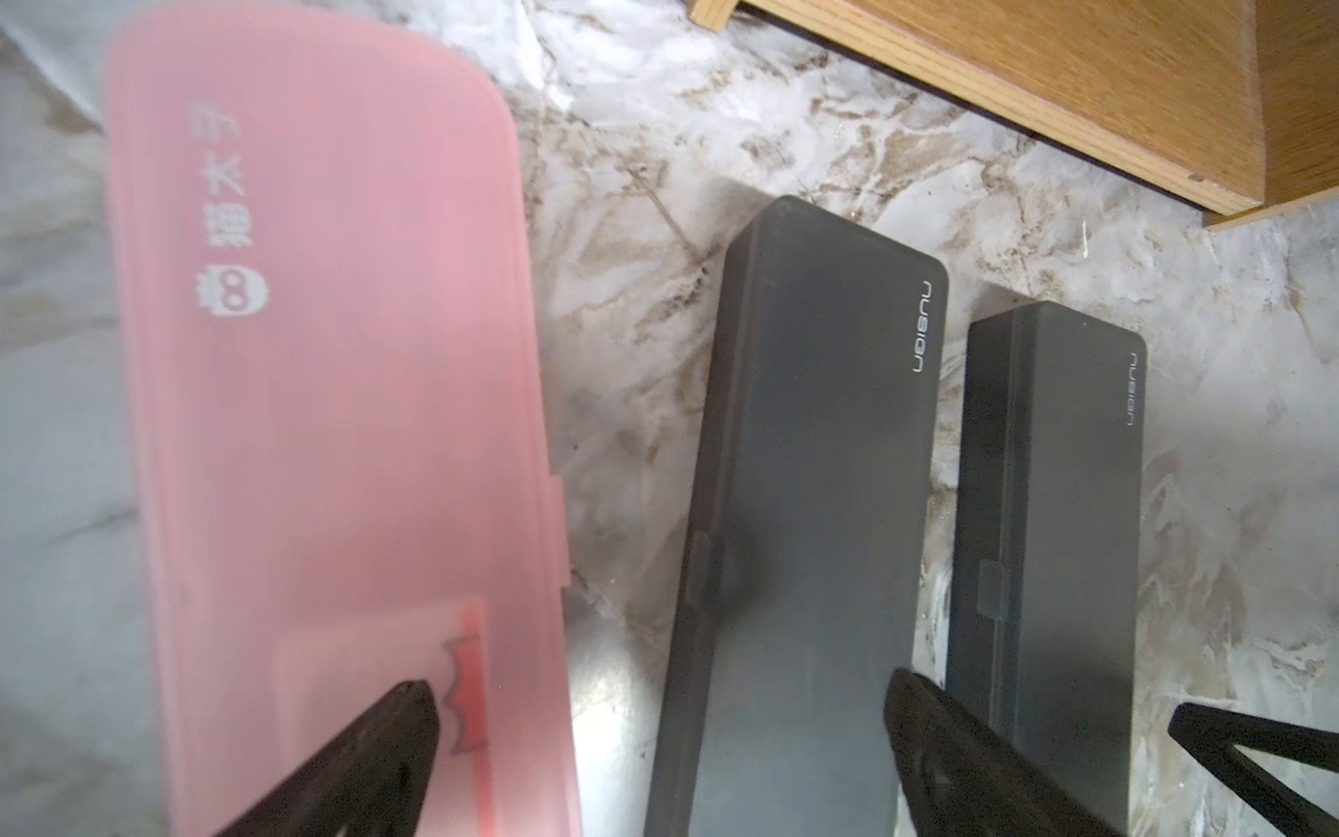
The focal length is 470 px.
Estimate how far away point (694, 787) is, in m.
0.114
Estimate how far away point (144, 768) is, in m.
0.096
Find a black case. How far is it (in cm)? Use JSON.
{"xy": [1053, 399], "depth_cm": 16.7}
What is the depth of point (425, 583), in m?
0.099
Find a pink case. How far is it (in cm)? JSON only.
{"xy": [356, 538], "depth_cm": 9.5}
